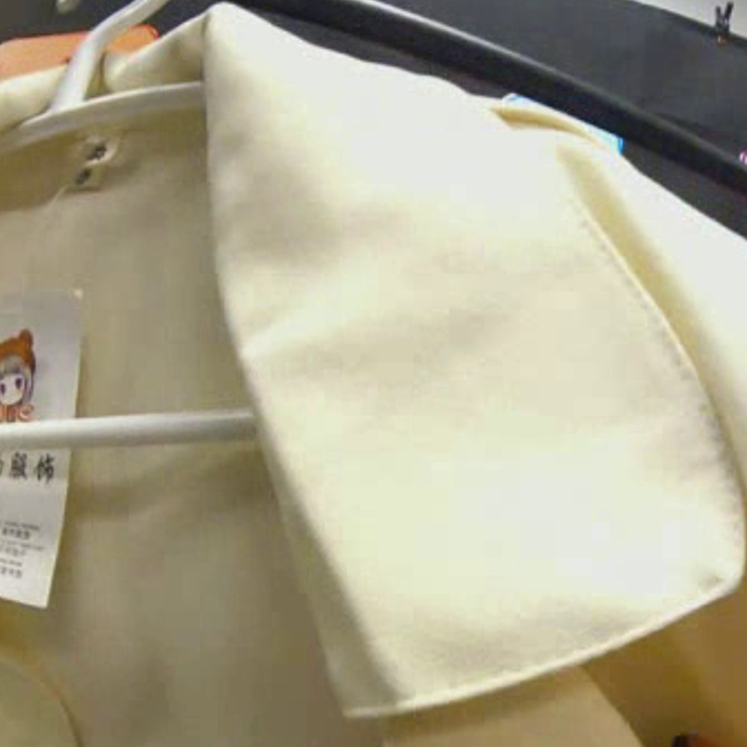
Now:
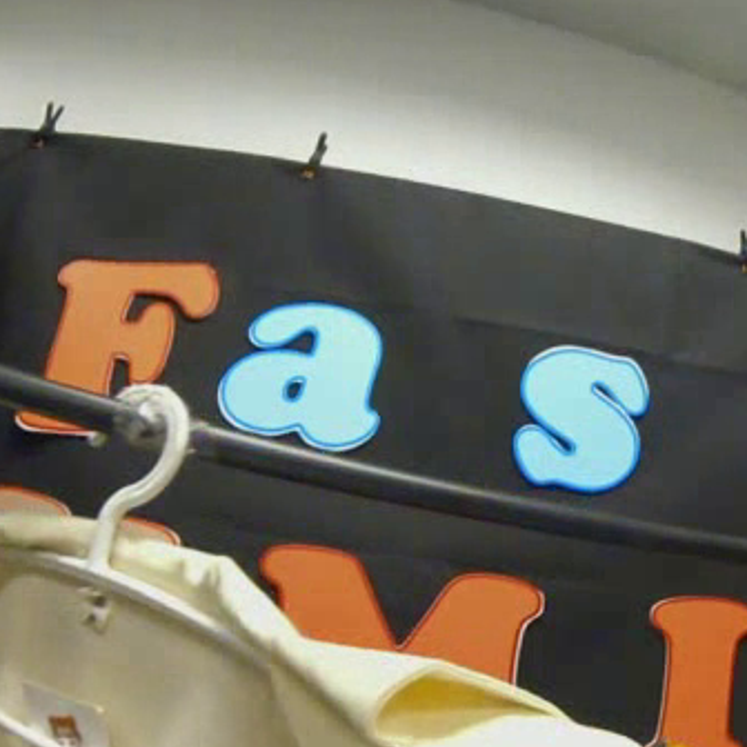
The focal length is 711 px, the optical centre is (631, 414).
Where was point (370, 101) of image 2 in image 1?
out of view
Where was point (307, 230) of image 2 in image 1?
out of view
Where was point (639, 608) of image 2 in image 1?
hidden
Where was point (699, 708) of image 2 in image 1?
hidden
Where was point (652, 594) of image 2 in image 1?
hidden
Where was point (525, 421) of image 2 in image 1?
hidden
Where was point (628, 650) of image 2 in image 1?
hidden
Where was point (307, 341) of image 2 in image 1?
hidden
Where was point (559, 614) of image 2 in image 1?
hidden
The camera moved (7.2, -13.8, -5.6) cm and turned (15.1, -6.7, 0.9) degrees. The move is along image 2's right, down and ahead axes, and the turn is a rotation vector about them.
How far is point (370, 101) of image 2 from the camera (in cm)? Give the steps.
Match in image 1: out of view, so can't triangulate
Depth by eye ≈ 154.6 cm
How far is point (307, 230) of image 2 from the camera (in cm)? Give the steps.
Match in image 1: out of view, so can't triangulate
Depth by eye ≈ 103.0 cm
